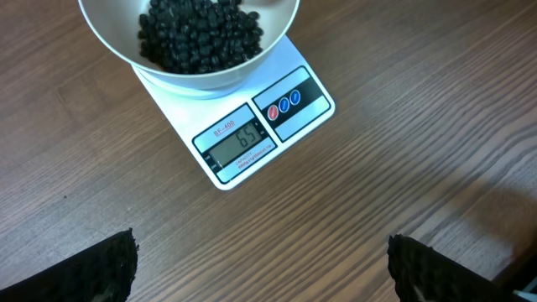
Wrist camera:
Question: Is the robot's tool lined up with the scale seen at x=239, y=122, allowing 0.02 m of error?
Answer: no

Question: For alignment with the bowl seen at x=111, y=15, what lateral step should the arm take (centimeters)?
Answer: left: 12.9 cm

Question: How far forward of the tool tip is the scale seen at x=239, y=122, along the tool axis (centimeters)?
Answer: 18.7 cm

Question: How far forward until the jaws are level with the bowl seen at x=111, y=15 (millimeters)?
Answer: 176 mm

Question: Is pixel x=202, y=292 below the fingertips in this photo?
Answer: yes

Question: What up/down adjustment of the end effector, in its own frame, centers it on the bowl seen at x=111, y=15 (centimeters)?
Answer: up: 7.5 cm

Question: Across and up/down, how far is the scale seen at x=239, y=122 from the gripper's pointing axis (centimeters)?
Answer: left: 3.0 cm; down: 2.2 cm

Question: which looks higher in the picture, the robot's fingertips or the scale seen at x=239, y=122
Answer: the scale seen at x=239, y=122

